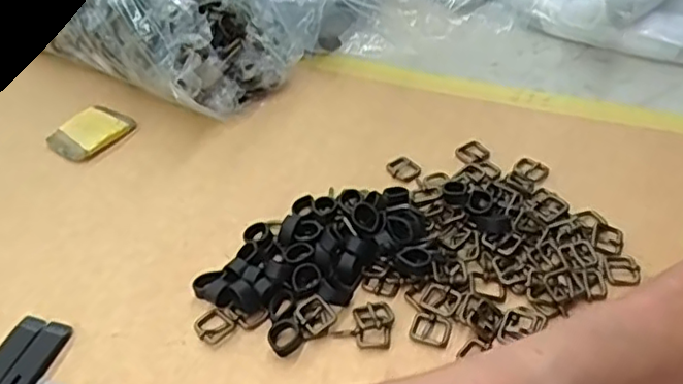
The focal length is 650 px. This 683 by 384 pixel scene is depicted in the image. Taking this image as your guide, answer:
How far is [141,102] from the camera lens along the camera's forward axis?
0.551m

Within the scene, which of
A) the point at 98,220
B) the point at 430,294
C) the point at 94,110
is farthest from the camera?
the point at 94,110

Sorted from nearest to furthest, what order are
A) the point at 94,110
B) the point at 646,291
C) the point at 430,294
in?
1. the point at 646,291
2. the point at 430,294
3. the point at 94,110

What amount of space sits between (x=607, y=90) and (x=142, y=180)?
385 mm

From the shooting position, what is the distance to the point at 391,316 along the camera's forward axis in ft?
1.248

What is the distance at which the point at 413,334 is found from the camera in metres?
0.373

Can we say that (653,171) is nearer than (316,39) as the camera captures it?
Yes

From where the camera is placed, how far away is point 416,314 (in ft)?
1.252

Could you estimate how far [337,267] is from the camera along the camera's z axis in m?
0.403

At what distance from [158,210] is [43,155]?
120mm

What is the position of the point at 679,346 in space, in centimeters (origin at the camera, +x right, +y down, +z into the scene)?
(14.7, 6.7, 28.2)

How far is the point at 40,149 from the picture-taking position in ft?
1.683

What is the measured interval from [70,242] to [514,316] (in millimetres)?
292

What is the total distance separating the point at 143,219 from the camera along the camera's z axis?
1.485ft

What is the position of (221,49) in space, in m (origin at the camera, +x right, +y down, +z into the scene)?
(-0.099, -0.118, 0.534)

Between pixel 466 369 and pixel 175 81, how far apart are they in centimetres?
33.6

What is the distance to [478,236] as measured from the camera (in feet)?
1.359

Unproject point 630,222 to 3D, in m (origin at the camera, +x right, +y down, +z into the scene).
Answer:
(0.191, 0.020, 0.427)

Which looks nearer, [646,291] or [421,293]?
[646,291]

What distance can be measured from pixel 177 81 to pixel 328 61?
15.5 centimetres

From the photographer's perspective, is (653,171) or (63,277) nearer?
(63,277)

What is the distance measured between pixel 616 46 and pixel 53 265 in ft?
1.617

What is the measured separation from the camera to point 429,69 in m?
0.575
